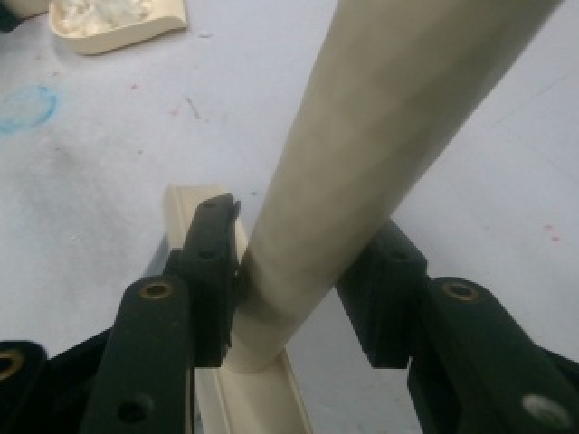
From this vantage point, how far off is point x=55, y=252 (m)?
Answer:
0.225 meters.
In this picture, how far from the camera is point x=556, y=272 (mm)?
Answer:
204 millimeters.
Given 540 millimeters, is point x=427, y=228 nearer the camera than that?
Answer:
Yes.
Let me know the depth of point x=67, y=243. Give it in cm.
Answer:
22.7 centimeters.
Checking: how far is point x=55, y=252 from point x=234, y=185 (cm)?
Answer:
11.6 centimeters.
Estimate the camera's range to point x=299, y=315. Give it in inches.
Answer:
3.8 inches.
